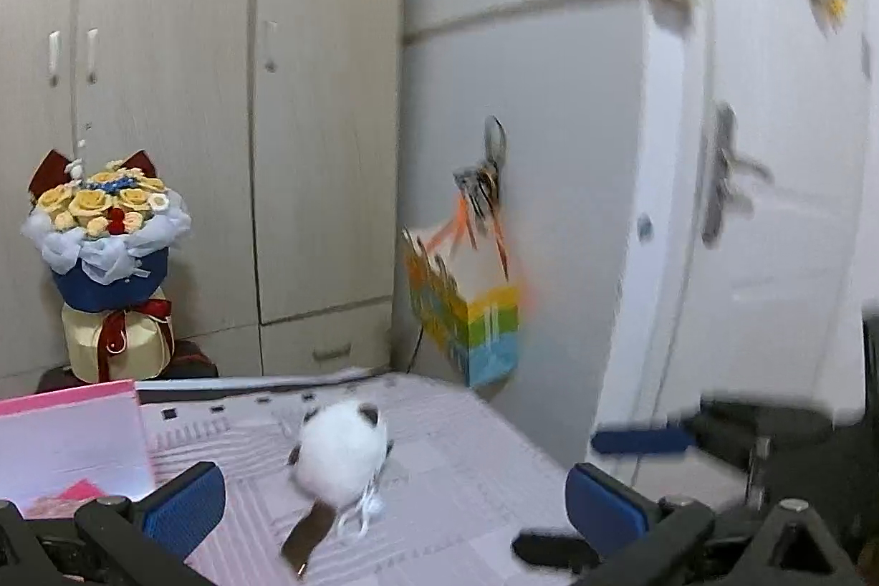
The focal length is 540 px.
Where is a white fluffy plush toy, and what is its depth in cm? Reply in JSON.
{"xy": [338, 458], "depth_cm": 39.5}
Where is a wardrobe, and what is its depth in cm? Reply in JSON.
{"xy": [226, 41], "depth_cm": 88.9}
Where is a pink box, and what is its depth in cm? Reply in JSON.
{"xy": [23, 451], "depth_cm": 33.6}
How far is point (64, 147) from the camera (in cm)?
80.2
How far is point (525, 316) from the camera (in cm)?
91.7
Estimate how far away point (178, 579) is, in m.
0.069
